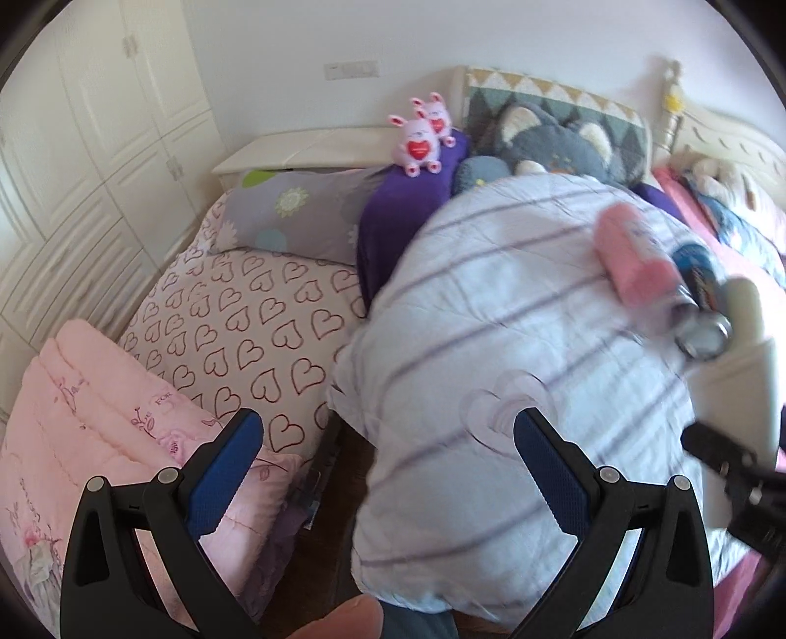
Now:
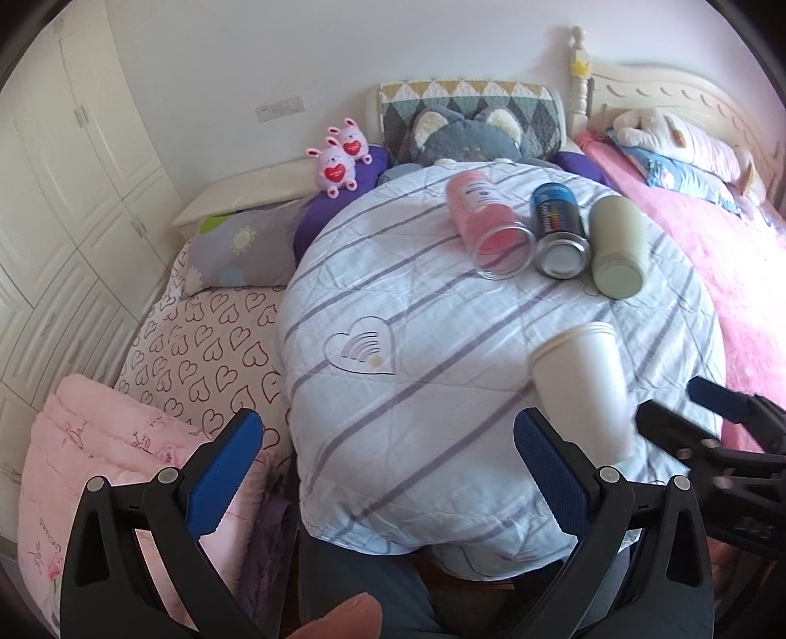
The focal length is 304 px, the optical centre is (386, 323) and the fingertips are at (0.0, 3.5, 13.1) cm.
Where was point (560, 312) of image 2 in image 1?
[692, 397]
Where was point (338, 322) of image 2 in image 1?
[480, 372]
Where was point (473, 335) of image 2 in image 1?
[629, 417]
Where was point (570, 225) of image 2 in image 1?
[719, 304]
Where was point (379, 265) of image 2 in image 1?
[525, 295]
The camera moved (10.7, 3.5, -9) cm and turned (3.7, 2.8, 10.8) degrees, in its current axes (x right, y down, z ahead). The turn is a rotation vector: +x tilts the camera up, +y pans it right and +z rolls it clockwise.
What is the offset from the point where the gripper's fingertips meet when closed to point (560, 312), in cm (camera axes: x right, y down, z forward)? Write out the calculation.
Match in image 1: (692, 397)
Lens distortion: too large to triangulate
Depth: about 25.6 cm
Right of the camera: about 16.7 cm
Down from the camera: about -1.0 cm
From the fingertips = (right, down, depth) - fingertips = (16.7, -1.0, 25.6) - (0.0, 3.5, 13.1) = (16.7, -4.5, 12.5) cm
Would closing now pinch that exact spot? no
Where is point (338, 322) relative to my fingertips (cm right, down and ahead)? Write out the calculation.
Match in image 1: (480, 372)
Lens distortion: small
Corrected for the turn = (480, 372) rotated by (-3.7, -2.8, -10.8) degrees = (474, 374)
Disparity in x = 474 - 338 = 136 px
Pixels from centre = 474 - 386 = 88 px
Depth = (focal length * move right - pixels from centre * move ahead) / disparity = (304 * 10.7 - 88 * (-9)) / 136 = (3252.8 - (-792)) / 136 = 4044.8 / 136 = 29.7 cm
Right of the camera = (x - centre x) * depth / focal length = (338 - 386) * 29.7 / 304 = -4.7 cm
Down from the camera = (y - centre y) * depth / focal length = (322 - 323) * 29.7 / 304 = -0.1 cm
From the fingertips = (right, down, depth) - fingertips = (-4.7, -0.1, 29.7) - (0.0, 3.5, 13.1) = (-4.7, -3.6, 16.6) cm
Would closing now pinch that exact spot? no
